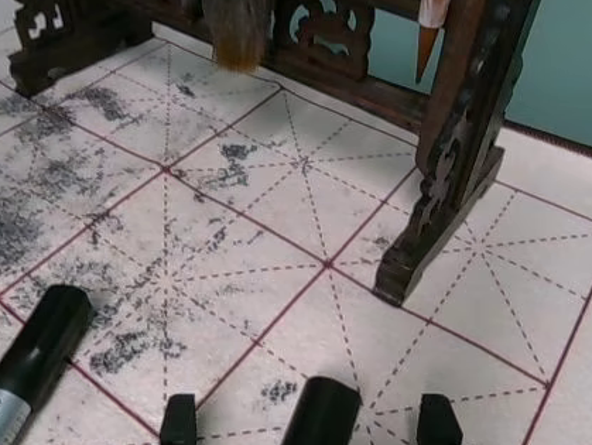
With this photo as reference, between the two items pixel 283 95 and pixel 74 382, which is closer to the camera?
pixel 74 382

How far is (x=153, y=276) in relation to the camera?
0.237 metres

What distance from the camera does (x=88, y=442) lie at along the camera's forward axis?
0.187 m

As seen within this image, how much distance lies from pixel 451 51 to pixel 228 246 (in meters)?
0.123

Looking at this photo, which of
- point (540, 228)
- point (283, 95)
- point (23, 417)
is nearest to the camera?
point (23, 417)

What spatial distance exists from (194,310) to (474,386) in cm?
11.2

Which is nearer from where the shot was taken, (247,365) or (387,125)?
(247,365)

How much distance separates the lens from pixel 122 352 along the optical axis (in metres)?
0.212

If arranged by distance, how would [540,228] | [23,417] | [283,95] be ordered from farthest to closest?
[283,95] → [540,228] → [23,417]

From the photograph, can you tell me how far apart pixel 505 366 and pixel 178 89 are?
0.239m

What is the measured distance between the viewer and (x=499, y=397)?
0.203 metres

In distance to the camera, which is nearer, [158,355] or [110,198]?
[158,355]

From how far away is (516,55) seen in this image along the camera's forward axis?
0.197m

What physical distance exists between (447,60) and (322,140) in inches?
4.48

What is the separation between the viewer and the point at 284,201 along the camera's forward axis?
10.72 inches

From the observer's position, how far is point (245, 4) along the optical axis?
0.716 ft

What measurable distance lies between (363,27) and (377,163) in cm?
8.6

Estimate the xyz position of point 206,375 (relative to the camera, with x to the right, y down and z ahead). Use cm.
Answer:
(-3.3, 5.7, 20.6)

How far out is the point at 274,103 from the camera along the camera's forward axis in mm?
330

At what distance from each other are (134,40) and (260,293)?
0.226 metres

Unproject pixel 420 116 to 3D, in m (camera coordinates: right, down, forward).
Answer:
(0.050, -0.043, 0.227)

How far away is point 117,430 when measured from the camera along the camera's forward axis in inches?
7.51

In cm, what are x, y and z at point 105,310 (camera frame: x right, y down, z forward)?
(-7.8, 3.6, 22.5)
